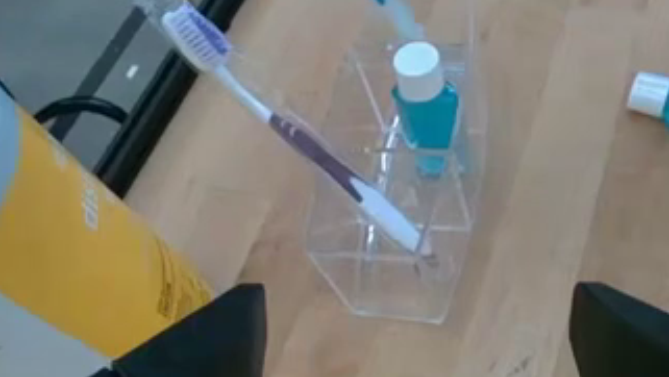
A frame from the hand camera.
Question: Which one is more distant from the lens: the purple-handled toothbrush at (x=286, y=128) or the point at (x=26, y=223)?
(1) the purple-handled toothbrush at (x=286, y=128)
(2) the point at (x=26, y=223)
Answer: 1

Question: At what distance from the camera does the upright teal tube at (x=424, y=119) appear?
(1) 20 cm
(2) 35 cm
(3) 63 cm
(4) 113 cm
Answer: 2

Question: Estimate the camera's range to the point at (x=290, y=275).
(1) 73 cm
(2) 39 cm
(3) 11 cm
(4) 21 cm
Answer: 2

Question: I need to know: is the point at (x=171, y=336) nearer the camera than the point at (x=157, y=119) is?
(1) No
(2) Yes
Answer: 2

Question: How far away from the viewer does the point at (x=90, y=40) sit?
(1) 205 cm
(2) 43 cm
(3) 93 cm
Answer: 1

